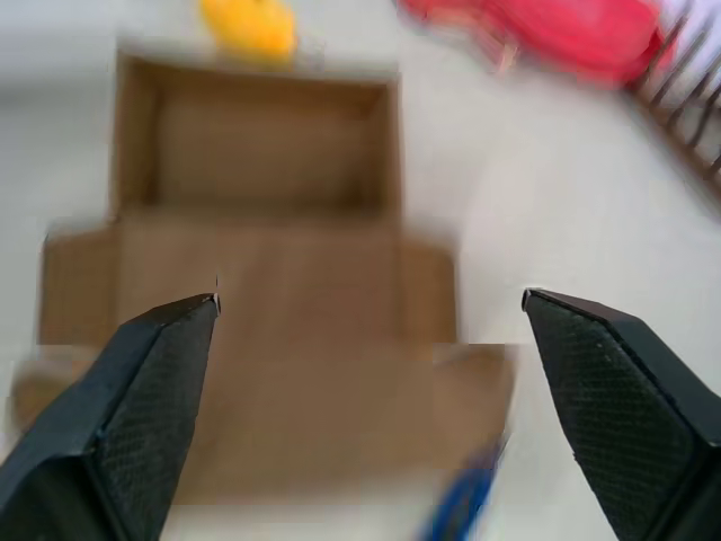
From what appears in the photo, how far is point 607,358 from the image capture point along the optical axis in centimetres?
7.1

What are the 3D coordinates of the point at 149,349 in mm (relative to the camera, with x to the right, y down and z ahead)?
(-32, 12, 68)

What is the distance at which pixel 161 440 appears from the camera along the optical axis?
69 millimetres

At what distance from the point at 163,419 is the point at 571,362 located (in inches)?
2.83

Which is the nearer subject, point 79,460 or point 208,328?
point 79,460

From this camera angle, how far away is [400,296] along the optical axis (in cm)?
21.9

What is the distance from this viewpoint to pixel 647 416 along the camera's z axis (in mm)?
63

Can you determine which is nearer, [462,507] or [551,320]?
[551,320]

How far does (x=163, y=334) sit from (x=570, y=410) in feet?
0.244

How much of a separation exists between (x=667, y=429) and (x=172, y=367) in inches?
2.98

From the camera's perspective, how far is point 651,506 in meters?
0.062

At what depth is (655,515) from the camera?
0.202 feet

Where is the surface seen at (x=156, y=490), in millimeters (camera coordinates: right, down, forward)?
(-31, 34, 68)

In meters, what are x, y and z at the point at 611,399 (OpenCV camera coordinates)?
(0.041, 0.021, 0.070)

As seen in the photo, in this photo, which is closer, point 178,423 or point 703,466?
point 703,466

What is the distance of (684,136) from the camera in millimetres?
415

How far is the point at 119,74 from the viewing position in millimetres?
230

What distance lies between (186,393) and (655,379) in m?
0.077

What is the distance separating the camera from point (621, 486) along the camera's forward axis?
6.8 cm

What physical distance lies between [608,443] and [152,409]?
7.2 centimetres

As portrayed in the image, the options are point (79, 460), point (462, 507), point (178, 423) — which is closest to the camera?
point (79, 460)

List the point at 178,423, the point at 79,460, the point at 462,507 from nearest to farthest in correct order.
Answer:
the point at 79,460
the point at 178,423
the point at 462,507
